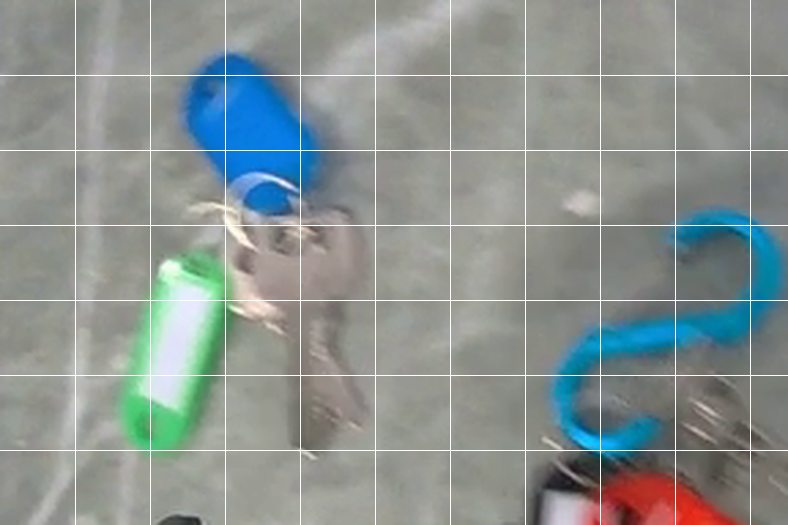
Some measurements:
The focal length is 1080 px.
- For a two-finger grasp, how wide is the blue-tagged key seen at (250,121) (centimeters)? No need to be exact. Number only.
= 2
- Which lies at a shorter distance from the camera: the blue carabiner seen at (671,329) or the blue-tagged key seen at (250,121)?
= blue carabiner
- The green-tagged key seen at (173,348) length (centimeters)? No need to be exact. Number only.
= 5
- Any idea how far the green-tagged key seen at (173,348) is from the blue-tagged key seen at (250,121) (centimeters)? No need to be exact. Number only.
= 6
